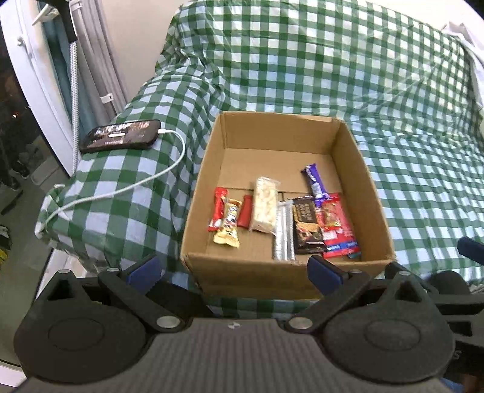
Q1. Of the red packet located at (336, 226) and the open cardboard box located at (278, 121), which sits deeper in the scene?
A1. I think the open cardboard box.

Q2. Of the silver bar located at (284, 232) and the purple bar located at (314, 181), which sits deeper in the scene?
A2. I think the purple bar.

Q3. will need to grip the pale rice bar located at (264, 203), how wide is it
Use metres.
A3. Close to 0.042 m.

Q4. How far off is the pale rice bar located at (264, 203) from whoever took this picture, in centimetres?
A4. Maybe 37.4 cm.

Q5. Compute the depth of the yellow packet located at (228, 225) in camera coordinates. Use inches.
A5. Roughly 13.7 in.

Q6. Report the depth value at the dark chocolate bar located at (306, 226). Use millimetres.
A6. Estimated at 358 mm.

